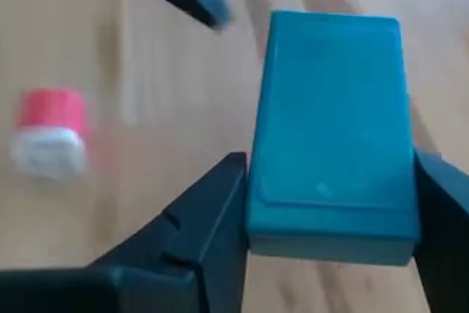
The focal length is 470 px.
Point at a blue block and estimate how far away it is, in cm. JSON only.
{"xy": [332, 194], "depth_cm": 9.0}
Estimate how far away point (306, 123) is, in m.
0.100
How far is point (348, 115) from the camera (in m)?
0.102
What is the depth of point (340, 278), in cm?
21.5
